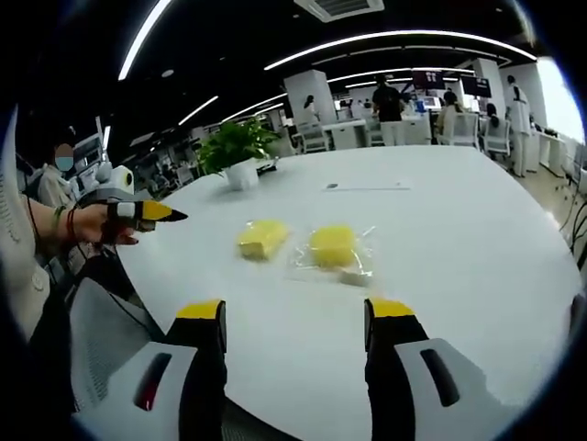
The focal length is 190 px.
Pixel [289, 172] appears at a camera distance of 94.5cm.
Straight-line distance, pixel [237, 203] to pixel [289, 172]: 33.1cm.
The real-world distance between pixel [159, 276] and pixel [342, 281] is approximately 46.6cm.
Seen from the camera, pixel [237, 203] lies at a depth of 74.2cm.
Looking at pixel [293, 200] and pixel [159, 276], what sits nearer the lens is pixel [159, 276].
